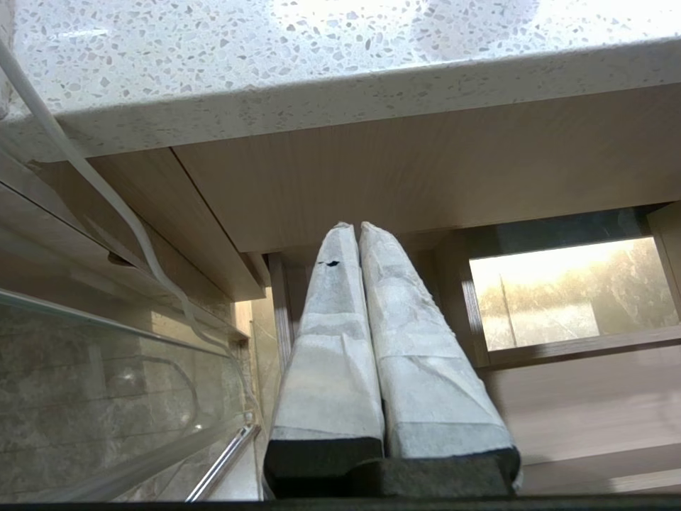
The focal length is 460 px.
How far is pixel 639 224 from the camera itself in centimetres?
86.3

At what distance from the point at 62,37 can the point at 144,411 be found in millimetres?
342

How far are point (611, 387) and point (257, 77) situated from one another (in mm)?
788

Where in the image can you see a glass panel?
(40, 397)

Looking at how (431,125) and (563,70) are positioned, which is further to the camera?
(431,125)

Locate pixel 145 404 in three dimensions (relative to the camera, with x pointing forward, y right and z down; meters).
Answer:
(0.439, -0.192, 0.146)

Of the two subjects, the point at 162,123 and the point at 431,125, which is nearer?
the point at 162,123

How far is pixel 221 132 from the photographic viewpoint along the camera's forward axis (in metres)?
0.233

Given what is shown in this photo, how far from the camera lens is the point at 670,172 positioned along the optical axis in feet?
1.584

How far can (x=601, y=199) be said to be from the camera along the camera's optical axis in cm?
54.4

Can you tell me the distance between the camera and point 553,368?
0.765 metres

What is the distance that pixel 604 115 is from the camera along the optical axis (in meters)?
0.329

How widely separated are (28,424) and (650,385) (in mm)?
859

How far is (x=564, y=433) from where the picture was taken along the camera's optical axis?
2.438ft

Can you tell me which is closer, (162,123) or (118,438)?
(162,123)

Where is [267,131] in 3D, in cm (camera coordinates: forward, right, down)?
(24.0, -3.9, -6.4)

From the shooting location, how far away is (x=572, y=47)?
0.723 ft

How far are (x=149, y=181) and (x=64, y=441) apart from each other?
18.8 cm
